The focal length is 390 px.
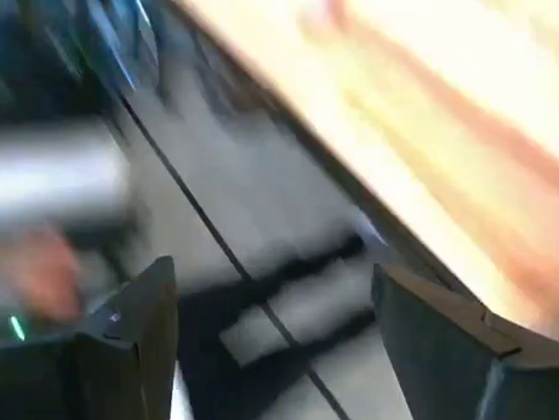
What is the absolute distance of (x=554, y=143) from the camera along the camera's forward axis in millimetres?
209

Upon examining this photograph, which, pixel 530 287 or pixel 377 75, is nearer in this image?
pixel 530 287

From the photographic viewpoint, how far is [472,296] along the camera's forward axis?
10.44 inches

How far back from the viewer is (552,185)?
0.21 meters

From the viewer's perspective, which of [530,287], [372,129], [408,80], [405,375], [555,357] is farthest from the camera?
[372,129]

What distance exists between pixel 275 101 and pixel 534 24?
0.20 meters

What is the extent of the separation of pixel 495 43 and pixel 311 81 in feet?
0.46

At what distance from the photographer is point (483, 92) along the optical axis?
0.750 ft

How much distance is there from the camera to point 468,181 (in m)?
0.25

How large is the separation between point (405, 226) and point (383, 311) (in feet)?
0.66

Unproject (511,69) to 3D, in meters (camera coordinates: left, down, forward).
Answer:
(-0.125, -0.075, 0.216)

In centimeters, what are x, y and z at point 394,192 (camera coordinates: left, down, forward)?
(-8.4, -1.3, 29.1)

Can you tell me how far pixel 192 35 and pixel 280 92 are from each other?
15.9 cm

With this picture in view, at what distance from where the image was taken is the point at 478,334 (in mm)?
68

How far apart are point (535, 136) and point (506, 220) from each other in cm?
5.1

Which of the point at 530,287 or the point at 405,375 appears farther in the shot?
the point at 530,287

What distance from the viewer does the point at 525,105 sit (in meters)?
0.21

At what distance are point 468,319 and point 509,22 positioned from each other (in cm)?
20.0

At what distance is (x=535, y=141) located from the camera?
215 mm

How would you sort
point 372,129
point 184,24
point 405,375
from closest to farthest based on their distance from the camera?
point 405,375 → point 372,129 → point 184,24

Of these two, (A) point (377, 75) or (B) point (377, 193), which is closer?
(A) point (377, 75)

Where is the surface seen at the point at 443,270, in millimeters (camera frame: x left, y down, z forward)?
(-113, 42, 277)

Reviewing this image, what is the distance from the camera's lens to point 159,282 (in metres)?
0.09
